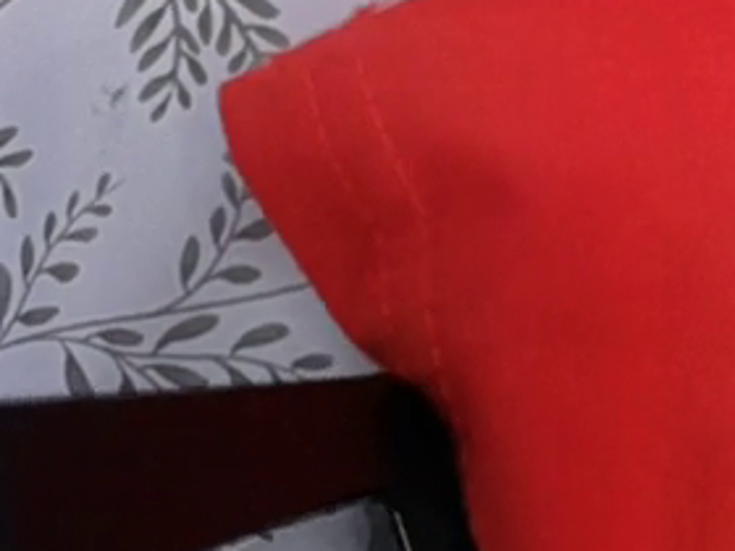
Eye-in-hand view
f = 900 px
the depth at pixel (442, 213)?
approx. 0.103 metres

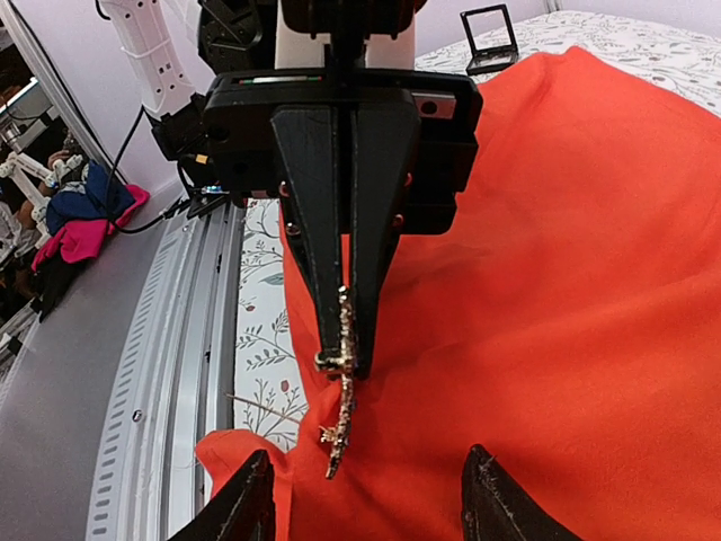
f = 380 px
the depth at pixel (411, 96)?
approx. 0.118 metres

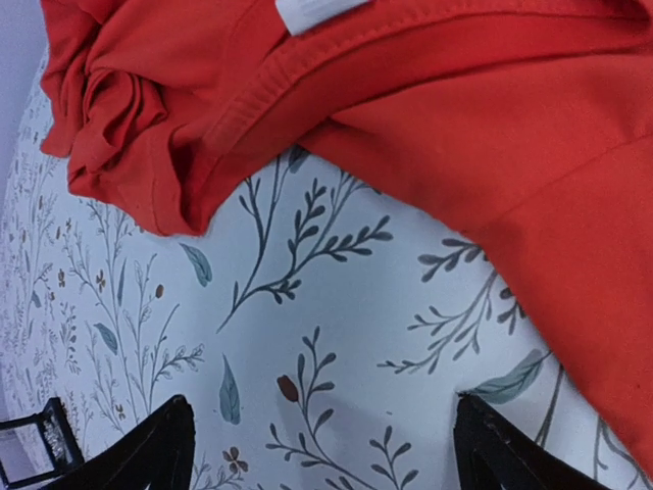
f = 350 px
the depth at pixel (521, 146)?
approx. 0.072 metres

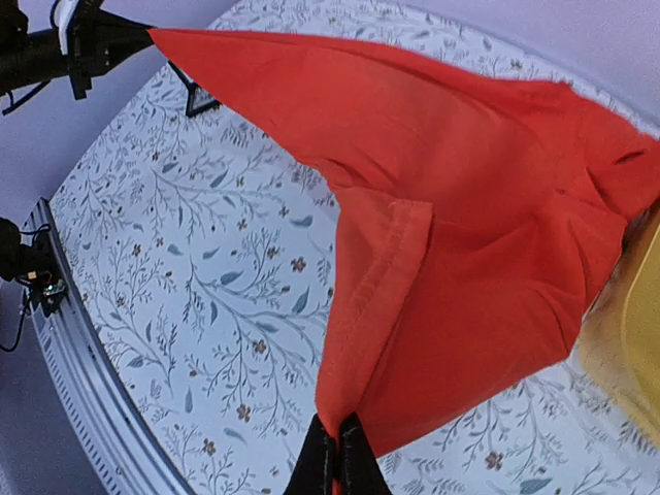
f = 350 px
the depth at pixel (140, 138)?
approx. 0.545 metres

